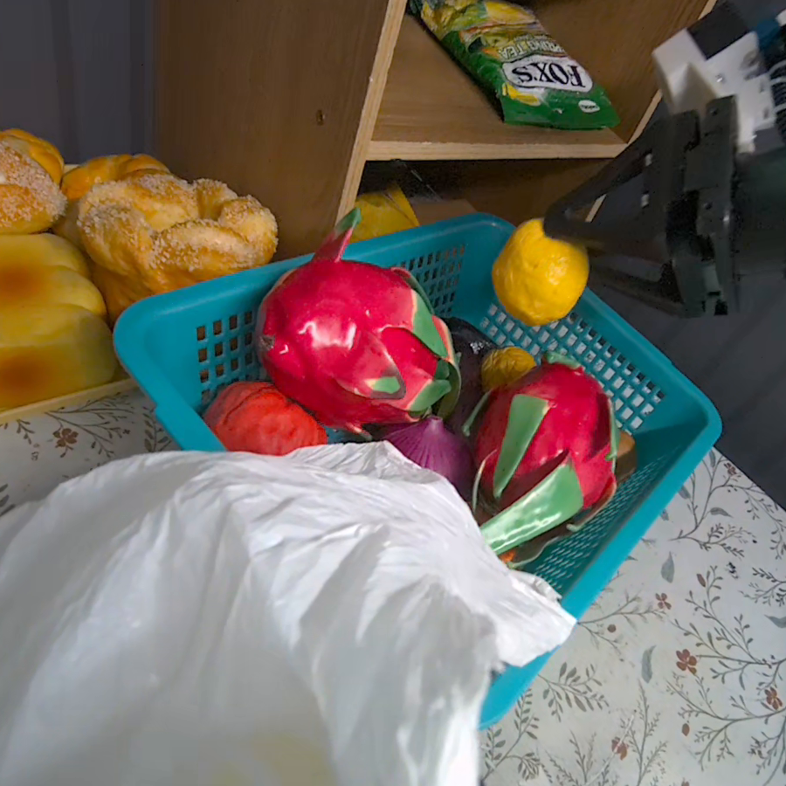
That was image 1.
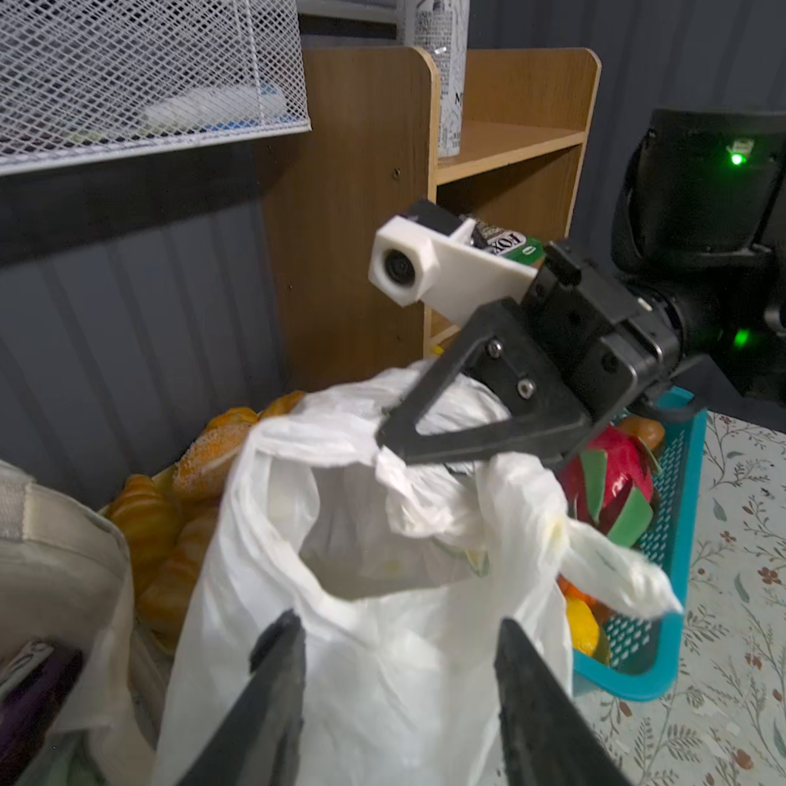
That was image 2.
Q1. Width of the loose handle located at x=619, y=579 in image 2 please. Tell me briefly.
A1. Close to 0.7 in.

